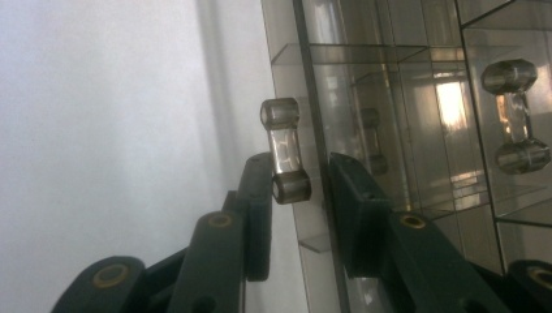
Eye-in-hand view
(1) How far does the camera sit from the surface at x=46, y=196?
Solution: 11.6 cm
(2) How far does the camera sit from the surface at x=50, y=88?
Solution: 11.9 cm
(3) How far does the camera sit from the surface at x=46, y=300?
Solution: 11.4 cm
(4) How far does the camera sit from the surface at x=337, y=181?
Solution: 9.1 cm
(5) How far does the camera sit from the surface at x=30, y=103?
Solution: 11.6 cm
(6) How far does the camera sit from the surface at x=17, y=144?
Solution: 11.4 cm
